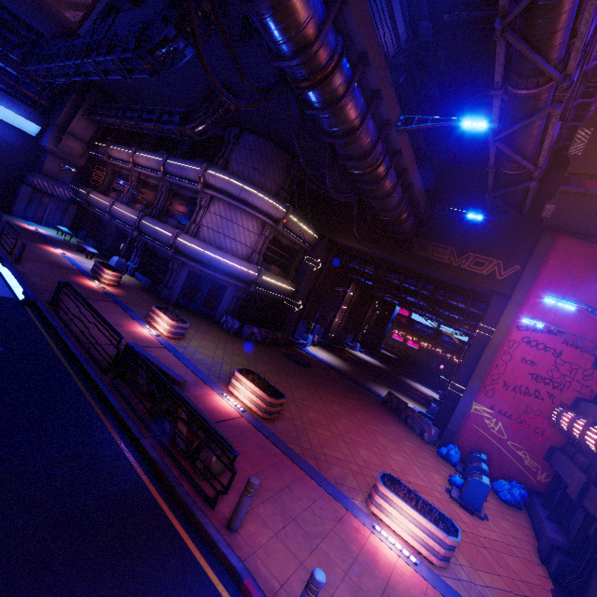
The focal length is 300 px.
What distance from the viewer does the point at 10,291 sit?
11812 millimetres

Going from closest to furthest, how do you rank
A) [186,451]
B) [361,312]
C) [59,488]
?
[59,488], [186,451], [361,312]

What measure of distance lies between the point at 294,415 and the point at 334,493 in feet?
12.9

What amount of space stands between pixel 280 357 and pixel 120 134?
2717cm

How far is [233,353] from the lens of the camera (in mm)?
16016

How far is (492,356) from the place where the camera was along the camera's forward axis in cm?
1521

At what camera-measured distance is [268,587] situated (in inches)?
198

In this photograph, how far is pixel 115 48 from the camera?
41.0ft

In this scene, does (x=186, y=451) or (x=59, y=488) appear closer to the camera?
(x=59, y=488)

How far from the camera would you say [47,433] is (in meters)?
6.26

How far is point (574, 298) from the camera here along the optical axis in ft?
46.5

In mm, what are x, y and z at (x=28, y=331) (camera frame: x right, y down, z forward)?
(-8708, 1068, 9625)

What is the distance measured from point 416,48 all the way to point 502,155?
34.0ft

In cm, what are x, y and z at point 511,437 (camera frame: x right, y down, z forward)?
(1026, 671, 1437)

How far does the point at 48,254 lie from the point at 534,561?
27.1 meters

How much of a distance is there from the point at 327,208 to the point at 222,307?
462 inches

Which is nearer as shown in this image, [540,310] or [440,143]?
[540,310]

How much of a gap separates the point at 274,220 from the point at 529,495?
1996 centimetres

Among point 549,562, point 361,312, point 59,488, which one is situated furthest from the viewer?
point 361,312

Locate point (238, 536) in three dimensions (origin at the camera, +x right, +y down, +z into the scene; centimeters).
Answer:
(-115, 454, 568)

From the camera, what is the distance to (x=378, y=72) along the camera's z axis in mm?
10086

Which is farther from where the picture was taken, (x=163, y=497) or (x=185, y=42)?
(x=185, y=42)

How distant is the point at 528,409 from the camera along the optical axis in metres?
14.3
